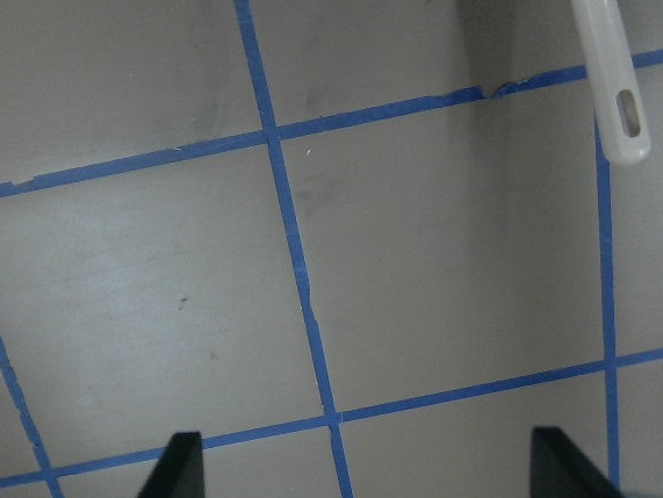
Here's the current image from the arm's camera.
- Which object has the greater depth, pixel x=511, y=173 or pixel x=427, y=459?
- pixel x=427, y=459
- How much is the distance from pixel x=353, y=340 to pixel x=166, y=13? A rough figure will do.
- 28 cm
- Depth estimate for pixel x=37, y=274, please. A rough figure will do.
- 40 cm
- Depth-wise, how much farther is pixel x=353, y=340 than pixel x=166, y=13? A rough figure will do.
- 8 cm
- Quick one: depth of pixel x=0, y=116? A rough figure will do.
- 37 cm
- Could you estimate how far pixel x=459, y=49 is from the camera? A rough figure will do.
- 37 cm
